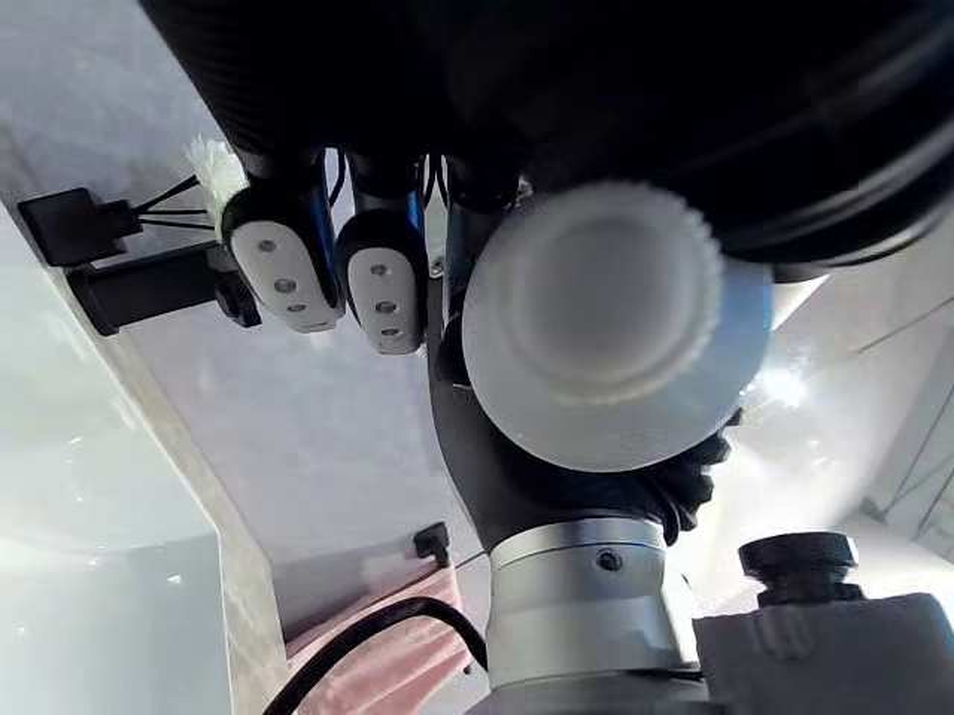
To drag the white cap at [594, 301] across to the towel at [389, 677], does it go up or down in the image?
Down.
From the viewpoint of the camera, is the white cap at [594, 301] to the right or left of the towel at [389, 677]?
Right.
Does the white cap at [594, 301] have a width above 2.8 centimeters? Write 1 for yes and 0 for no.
1
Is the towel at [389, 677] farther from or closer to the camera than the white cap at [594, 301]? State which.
Farther.
